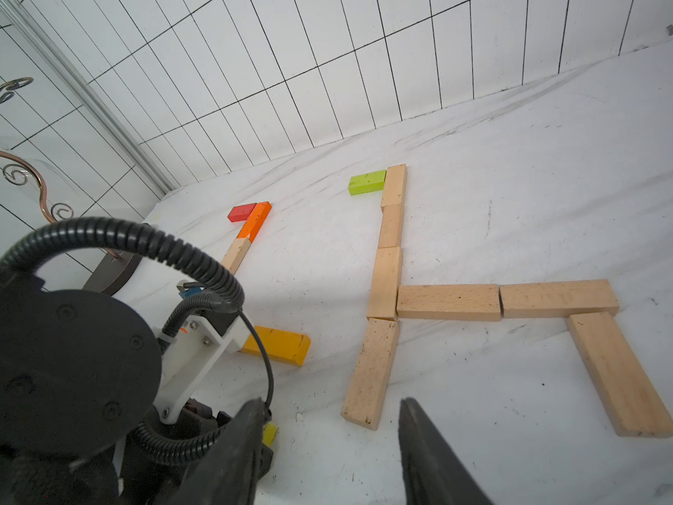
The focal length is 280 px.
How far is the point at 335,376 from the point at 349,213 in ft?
0.768

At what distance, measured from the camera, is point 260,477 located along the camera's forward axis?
9.38 inches

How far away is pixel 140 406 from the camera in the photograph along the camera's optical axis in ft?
0.367

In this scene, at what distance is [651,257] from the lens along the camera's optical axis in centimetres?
24.4

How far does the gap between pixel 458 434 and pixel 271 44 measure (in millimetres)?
632

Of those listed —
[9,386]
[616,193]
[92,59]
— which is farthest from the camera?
[92,59]

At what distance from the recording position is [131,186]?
0.791m

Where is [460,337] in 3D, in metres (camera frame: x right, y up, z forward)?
(0.111, -0.072, 0.258)

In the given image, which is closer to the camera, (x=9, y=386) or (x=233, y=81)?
(x=9, y=386)

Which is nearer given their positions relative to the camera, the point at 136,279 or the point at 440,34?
the point at 440,34

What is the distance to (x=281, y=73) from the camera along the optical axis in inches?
22.54

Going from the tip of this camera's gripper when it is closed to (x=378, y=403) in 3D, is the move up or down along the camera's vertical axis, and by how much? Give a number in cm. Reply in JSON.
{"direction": "down", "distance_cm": 6.6}

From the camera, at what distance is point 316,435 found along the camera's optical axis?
24.7 centimetres

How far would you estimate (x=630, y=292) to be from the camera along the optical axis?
0.234m

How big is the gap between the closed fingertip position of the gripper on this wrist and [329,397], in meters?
0.186

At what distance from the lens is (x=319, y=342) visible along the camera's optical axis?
1.012ft

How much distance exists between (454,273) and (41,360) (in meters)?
0.307

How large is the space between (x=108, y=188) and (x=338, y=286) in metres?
0.748

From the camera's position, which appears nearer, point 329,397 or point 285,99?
point 329,397

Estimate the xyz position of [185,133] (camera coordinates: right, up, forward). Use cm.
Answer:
(-39.2, 28.6, 72.1)

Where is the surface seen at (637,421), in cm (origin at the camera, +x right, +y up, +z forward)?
(18.2, -9.5, 17.6)

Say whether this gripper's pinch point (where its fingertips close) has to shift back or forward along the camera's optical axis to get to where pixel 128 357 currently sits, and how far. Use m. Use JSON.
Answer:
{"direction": "forward", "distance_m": 0.020}

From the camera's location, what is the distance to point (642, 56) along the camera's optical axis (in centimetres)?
41.7

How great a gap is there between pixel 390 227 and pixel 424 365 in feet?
0.536

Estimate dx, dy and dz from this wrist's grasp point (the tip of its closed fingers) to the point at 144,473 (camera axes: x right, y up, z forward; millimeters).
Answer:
(-111, -70, 67)

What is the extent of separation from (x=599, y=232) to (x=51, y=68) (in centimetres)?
105.5

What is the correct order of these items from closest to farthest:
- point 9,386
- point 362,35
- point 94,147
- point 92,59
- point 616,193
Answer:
point 9,386 < point 616,193 < point 362,35 < point 92,59 < point 94,147
